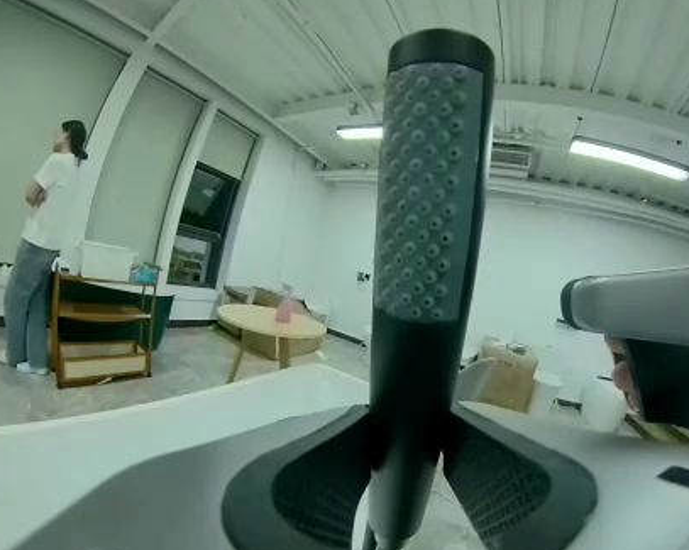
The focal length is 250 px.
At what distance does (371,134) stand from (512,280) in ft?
7.508

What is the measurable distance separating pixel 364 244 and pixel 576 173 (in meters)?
2.918

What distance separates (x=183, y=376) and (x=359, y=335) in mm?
2317

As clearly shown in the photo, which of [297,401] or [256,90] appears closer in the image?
[297,401]

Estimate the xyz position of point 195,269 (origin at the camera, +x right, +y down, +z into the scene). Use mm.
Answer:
(-1767, -70, 2943)

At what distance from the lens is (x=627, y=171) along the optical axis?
1589 mm

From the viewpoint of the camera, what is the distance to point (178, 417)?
0.651 meters

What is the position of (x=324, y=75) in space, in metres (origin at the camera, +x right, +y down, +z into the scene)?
(-0.268, -1.909, 2.162)

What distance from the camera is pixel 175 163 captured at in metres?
2.420

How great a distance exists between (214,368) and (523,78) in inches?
134.43

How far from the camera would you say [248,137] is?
306.3cm

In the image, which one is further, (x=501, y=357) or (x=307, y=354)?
(x=307, y=354)

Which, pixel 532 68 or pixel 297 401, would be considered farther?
pixel 532 68

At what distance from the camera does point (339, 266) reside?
153.95 inches

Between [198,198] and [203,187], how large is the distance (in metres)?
0.145

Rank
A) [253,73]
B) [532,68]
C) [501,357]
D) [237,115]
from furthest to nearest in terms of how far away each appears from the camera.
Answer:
[237,115]
[253,73]
[501,357]
[532,68]

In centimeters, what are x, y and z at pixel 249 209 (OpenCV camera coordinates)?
(-119.5, -82.0, 318.2)

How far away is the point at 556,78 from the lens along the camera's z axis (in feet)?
3.970

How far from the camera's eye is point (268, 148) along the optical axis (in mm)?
3191

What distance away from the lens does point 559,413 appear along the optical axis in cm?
189.2

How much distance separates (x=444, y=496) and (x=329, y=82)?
3385mm

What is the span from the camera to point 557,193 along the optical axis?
2102 mm

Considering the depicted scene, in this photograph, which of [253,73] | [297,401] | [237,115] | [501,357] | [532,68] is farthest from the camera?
[237,115]
